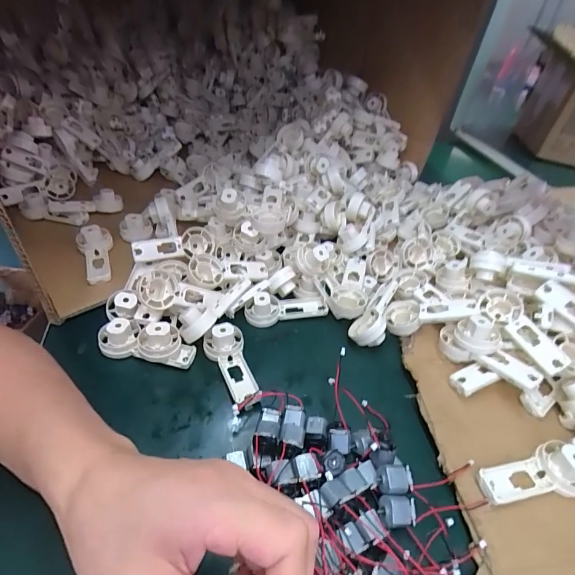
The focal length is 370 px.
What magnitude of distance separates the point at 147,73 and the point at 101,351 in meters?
0.603

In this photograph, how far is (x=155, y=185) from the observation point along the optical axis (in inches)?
24.13

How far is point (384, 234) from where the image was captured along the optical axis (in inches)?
20.89

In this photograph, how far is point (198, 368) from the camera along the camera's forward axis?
36.4cm

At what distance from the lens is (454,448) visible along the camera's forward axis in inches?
12.20

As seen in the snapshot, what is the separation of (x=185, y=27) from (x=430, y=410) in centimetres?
84.1

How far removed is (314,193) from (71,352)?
33.6 cm

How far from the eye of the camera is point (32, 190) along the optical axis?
0.528 metres

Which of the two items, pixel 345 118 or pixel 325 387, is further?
pixel 345 118

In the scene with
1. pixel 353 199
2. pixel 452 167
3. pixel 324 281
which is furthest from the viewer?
pixel 452 167

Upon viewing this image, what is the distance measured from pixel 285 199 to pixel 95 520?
397 millimetres

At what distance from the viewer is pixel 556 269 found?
37.1 cm

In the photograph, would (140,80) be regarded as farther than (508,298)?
Yes

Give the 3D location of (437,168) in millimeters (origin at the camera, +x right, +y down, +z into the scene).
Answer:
(459, -366, 1147)

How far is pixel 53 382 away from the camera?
0.262 meters

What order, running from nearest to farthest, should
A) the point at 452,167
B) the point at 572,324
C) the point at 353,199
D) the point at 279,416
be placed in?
the point at 279,416, the point at 572,324, the point at 353,199, the point at 452,167

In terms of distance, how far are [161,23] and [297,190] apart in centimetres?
57.4

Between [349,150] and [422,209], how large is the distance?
7.03 inches

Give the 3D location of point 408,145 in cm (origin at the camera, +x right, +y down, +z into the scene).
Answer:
(21.5, -25.3, 66.7)

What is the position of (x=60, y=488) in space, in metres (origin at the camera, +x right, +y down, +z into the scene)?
(-0.115, 0.101, 0.189)

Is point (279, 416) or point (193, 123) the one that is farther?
point (193, 123)

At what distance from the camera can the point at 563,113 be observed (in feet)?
2.901

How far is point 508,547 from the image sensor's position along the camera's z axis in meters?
0.263
